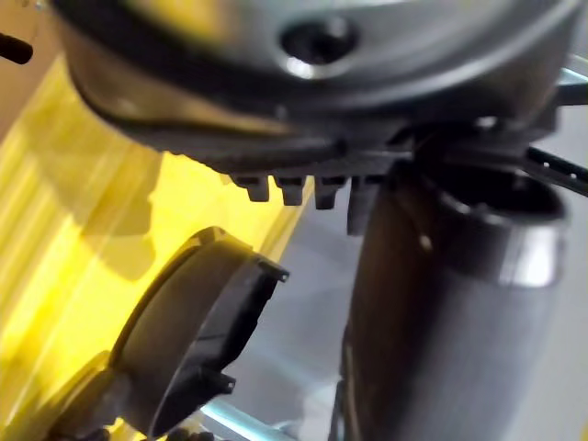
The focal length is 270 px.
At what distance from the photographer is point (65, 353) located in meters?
0.125

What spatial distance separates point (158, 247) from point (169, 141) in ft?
0.397

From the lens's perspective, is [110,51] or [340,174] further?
[340,174]

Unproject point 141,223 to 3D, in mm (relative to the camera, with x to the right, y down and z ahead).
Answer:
(-83, -6, 138)

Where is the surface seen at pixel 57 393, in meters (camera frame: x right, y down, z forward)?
(-0.120, 0.076, 0.130)

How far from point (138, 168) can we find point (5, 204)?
0.045m

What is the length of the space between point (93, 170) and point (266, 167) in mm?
76

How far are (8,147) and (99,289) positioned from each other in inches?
2.73

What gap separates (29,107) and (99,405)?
14.6cm

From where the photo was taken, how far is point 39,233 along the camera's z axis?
9.4 cm

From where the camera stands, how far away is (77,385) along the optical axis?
14.2 cm

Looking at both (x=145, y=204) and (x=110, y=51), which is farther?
(x=145, y=204)

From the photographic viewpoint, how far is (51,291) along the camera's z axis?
10.5 cm

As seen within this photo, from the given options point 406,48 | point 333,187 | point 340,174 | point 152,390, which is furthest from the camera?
point 152,390

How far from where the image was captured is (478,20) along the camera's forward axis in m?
0.040

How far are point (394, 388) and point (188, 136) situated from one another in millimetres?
66

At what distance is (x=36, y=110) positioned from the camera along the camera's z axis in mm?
87

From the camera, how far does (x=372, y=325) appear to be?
0.060 metres

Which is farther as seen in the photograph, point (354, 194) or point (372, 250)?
point (354, 194)

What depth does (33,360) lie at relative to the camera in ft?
0.357

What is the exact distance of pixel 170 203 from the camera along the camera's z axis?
0.153 m

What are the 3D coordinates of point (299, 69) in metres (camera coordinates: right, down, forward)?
(-0.001, -0.028, 0.046)

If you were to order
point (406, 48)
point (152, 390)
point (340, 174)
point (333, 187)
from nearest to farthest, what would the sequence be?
point (406, 48), point (340, 174), point (333, 187), point (152, 390)
